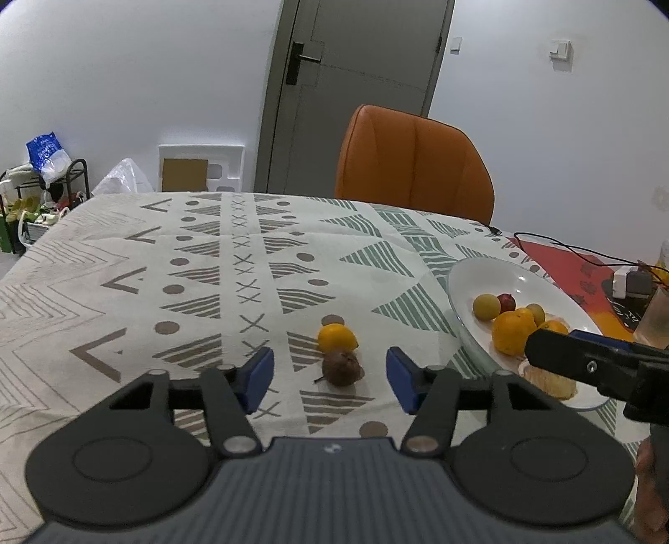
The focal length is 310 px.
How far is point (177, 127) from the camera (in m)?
1.309
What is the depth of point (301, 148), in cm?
153.6
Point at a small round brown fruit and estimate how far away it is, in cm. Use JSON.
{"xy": [507, 301], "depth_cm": 28.2}
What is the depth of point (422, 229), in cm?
43.6
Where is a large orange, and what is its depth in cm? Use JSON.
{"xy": [512, 329], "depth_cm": 22.9}
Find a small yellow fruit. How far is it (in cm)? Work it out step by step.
Location: (333, 337)
Edge pixels: (317, 338), (354, 336)
Size in pixels = √((354 − 317)² + (338 − 336)²) = 37 px
True size ≈ 2.6 cm
Distance from the camera = focal length × true size / size in pixels = 310 × 2.6 / 37 = 21.8 cm
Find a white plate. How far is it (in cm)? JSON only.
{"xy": [477, 276], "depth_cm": 30.0}
